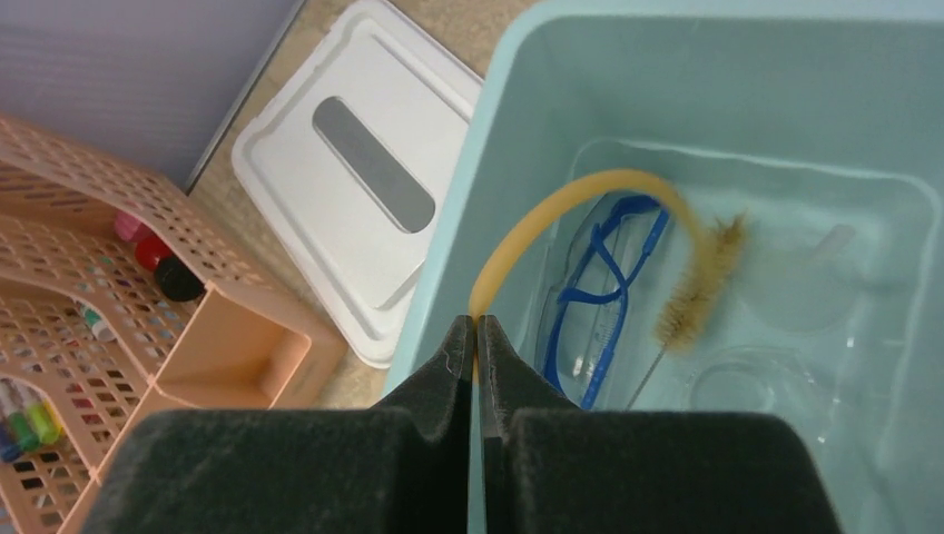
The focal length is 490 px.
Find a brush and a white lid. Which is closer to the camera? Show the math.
Brush: at (689, 306), depth ≈ 27.2 cm
White lid: at (345, 152), depth ≈ 40.6 cm
Depths: 27.2 < 40.6
Answer: brush
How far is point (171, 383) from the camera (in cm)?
34.2
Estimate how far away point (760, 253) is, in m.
0.28
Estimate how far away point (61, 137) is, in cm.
43.4
